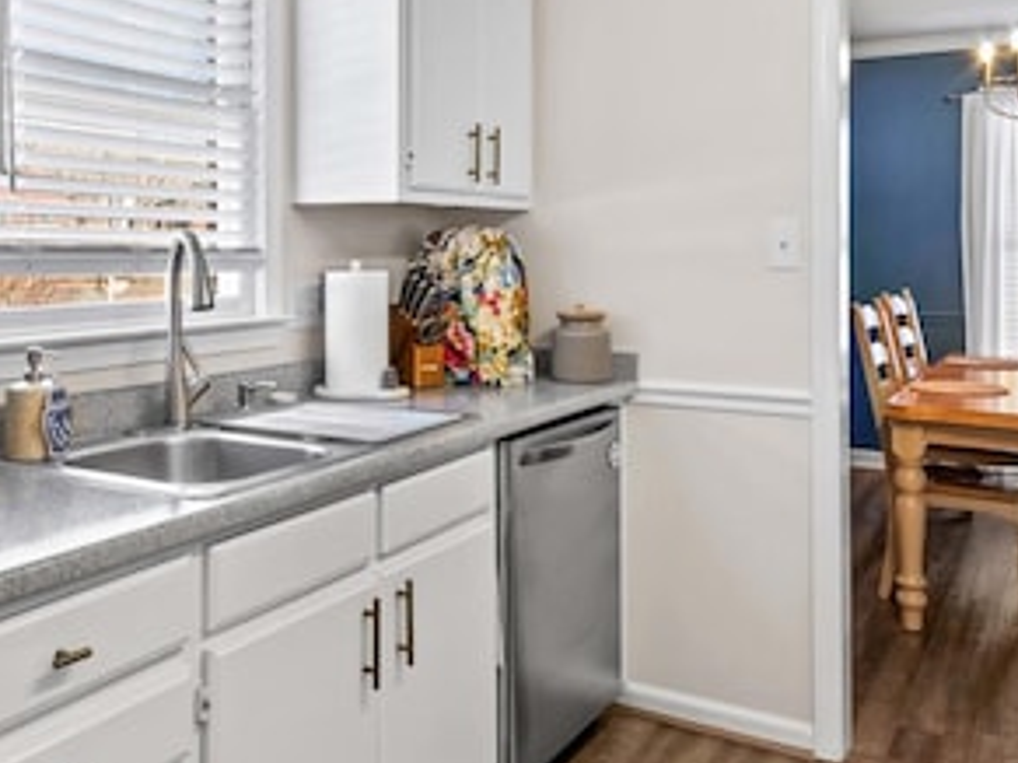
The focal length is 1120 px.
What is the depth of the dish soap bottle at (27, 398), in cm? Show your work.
Opposite edges: (36, 347), (22, 463)
True size ≈ 19.5 cm
Size in the image = √((36 − 22)² + (463 − 347)²) = 117 px
Distance from the camera = focal length × true size / size in the image = 1120 × 19.5 / 117 = 186.7 cm
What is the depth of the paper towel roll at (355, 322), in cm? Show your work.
Opposite edges: (354, 262), (354, 398)
True size ≈ 31.9 cm
Size in the image = 398 − 262 = 136 px
Distance from the camera = focal length × true size / size in the image = 1120 × 31.9 / 136 = 262.7 cm
